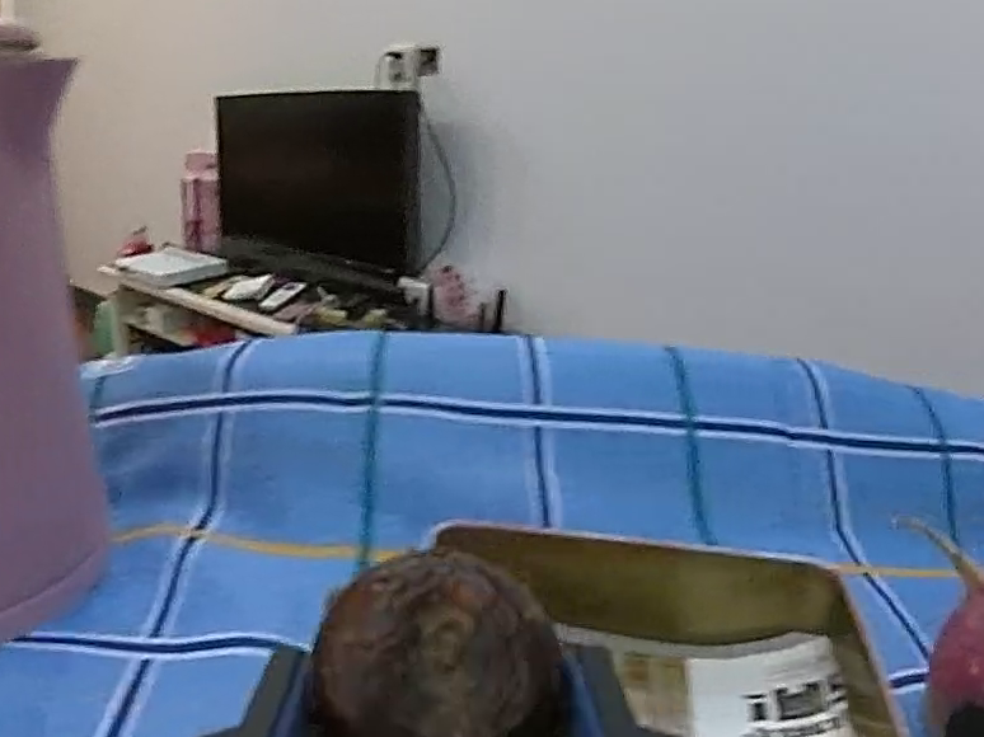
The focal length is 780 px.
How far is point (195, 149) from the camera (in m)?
2.38
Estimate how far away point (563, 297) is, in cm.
164.9
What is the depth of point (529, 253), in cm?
167.3
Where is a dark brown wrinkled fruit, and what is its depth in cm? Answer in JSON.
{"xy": [436, 652], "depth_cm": 10.9}
